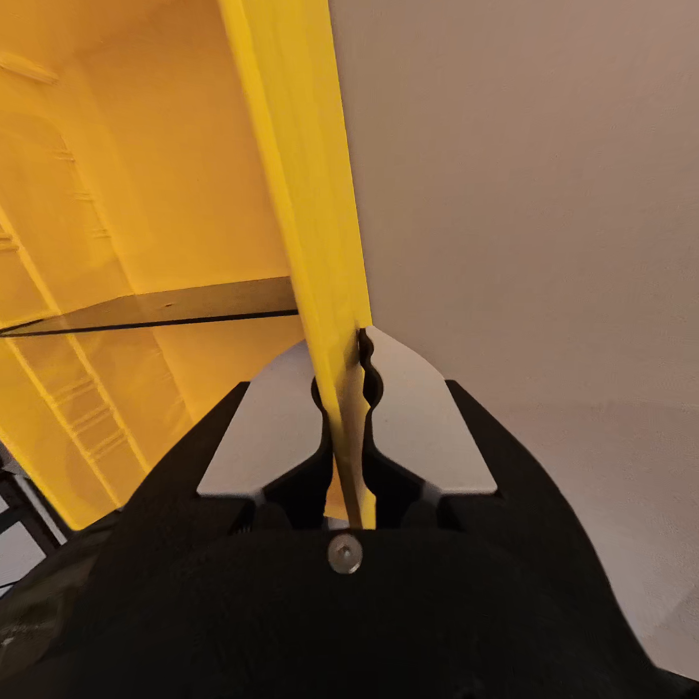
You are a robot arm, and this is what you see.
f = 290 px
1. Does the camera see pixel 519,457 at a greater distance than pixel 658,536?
No.
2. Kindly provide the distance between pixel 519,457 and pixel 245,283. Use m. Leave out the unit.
0.163
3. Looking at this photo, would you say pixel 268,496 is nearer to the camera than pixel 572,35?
Yes.
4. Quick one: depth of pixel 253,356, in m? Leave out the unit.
0.207
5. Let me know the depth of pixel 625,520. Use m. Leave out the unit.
0.186
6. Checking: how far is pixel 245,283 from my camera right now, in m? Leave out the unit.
0.178
